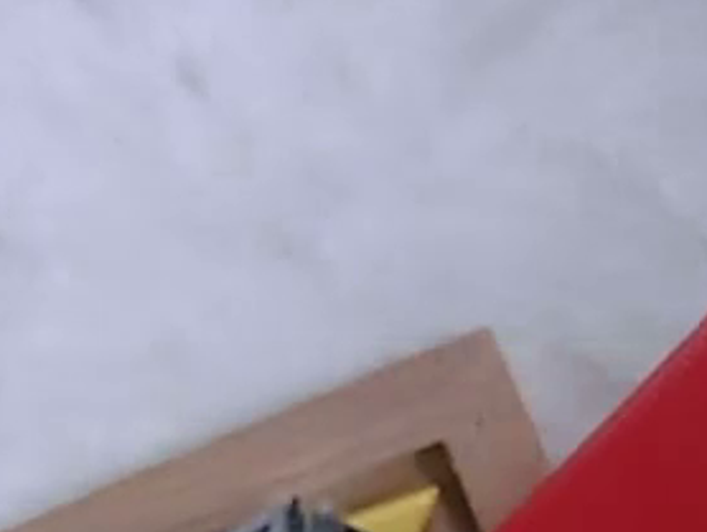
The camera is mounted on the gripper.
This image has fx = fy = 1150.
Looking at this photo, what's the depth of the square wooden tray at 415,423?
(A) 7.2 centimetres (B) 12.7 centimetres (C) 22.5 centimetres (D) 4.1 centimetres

(B)

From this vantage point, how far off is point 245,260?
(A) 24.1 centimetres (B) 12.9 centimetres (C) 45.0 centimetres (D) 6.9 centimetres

(B)

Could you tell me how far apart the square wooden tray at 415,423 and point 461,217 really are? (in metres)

0.023 metres.

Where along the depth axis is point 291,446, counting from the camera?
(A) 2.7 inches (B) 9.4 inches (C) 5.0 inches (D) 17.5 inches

(C)

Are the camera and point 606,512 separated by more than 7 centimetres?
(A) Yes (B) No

(A)

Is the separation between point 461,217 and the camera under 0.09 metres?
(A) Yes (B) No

(B)

